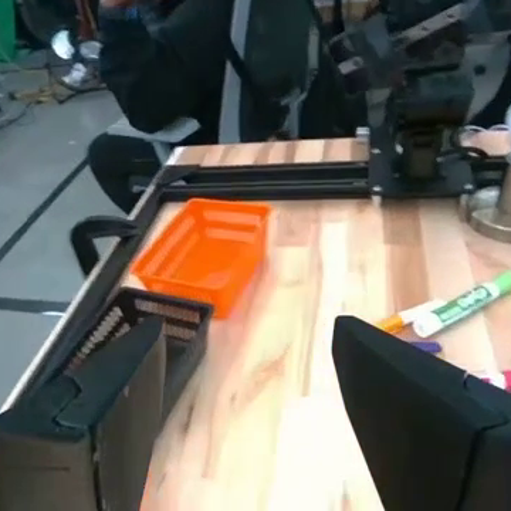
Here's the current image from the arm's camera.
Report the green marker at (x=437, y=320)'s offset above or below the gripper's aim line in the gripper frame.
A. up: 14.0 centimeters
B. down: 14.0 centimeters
B

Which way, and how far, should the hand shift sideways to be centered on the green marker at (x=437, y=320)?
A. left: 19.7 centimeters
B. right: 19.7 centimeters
B

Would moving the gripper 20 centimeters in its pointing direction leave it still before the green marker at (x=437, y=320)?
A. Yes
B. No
A

